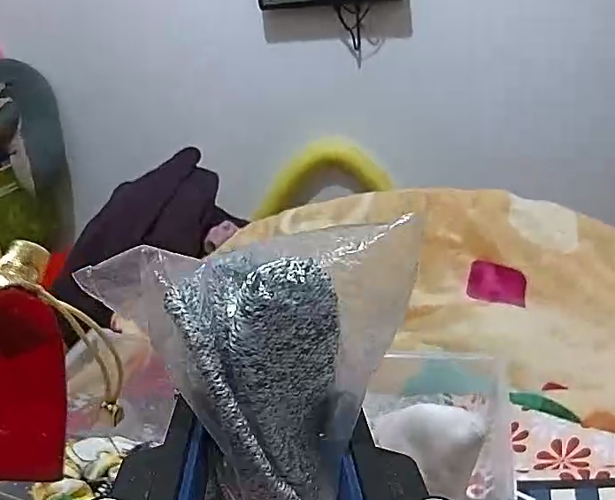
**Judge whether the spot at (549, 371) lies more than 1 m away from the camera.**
No.

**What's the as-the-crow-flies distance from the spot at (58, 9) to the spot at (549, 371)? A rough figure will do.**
1.7 m.

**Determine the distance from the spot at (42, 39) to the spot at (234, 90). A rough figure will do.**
0.7 m.

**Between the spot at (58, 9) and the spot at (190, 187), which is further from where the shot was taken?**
The spot at (58, 9).

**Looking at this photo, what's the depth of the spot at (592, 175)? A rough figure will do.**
1.4 m.

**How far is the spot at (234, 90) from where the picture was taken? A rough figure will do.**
1.6 m.

